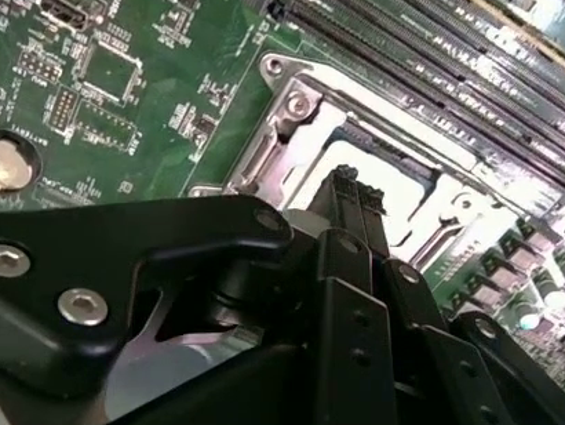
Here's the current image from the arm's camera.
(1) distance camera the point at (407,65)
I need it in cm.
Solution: Its depth is about 17.3cm.
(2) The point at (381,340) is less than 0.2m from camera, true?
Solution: yes
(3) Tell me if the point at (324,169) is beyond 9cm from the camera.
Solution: yes
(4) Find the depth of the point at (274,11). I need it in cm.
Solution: The point at (274,11) sits about 15.6cm away.
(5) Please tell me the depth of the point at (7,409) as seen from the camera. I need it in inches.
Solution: Roughly 2.6in.
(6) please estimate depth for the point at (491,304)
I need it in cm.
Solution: It's about 21.7cm away.
